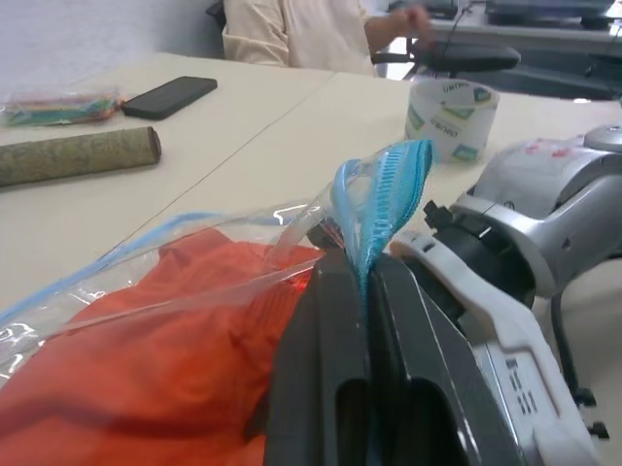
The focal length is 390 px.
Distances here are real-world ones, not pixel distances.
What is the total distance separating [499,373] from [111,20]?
0.835 m

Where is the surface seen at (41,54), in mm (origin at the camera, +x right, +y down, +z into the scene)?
(-421, -282, 590)

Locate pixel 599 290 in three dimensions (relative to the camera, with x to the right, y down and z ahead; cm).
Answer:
(20.8, 4.0, 27.2)

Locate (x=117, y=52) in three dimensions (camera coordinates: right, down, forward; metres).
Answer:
(-0.366, -0.345, 0.716)

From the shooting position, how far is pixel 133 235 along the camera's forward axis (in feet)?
1.105

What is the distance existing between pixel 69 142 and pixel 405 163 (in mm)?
426

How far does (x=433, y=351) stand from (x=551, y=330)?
9.06 inches

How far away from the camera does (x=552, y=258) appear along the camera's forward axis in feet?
0.524

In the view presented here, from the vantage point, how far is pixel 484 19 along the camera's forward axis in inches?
43.84

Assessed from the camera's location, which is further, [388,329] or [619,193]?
[619,193]

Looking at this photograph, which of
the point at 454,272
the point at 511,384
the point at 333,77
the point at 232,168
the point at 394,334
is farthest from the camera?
the point at 333,77

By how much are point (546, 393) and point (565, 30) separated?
1.235 metres

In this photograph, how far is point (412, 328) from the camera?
65mm

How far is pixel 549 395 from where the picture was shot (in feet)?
0.351

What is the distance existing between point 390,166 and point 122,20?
31.75 inches

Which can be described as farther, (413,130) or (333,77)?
(333,77)

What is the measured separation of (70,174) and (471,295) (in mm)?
434

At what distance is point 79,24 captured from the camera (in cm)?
63.6

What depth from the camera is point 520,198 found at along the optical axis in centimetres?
17.4

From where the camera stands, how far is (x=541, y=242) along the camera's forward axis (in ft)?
0.519

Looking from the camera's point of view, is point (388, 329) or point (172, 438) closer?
point (388, 329)

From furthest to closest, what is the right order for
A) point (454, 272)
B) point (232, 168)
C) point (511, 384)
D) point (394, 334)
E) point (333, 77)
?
point (333, 77), point (232, 168), point (454, 272), point (511, 384), point (394, 334)

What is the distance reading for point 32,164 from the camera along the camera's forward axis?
15.83 inches
